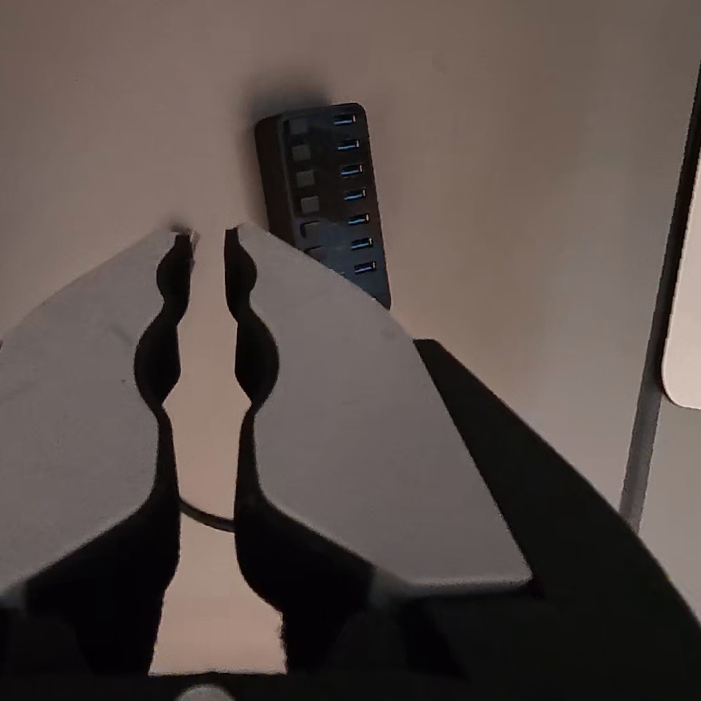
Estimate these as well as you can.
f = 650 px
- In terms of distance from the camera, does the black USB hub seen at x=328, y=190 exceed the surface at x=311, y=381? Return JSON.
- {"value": true}
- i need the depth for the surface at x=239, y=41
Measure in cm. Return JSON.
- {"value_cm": 29.2}
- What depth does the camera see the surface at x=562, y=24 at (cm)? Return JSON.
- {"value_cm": 40.6}
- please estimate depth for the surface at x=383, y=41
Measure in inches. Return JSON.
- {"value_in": 13.3}
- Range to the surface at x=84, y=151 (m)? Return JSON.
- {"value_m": 0.261}
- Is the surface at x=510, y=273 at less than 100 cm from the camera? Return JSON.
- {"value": true}
